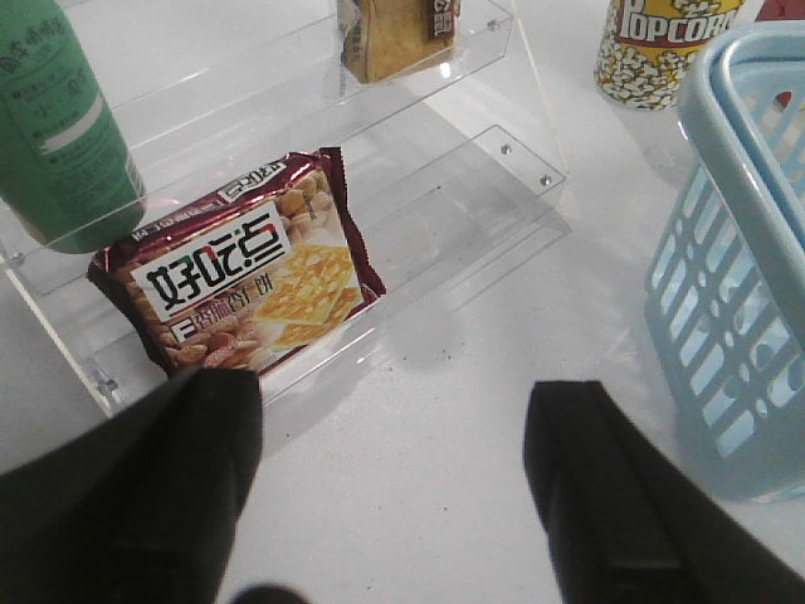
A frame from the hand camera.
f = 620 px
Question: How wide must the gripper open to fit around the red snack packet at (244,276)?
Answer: 5.3 inches

